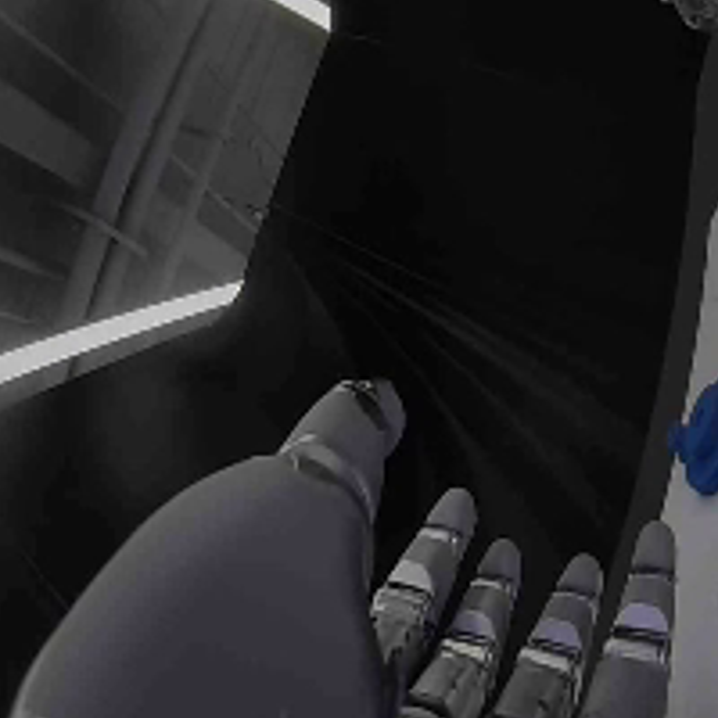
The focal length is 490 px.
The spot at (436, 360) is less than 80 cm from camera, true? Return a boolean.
False
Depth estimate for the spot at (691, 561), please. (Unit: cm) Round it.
20 cm.
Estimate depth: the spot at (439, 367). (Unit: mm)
1235 mm.
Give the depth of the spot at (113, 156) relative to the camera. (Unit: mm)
2794 mm.
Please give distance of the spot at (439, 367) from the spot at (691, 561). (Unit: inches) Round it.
41 in.
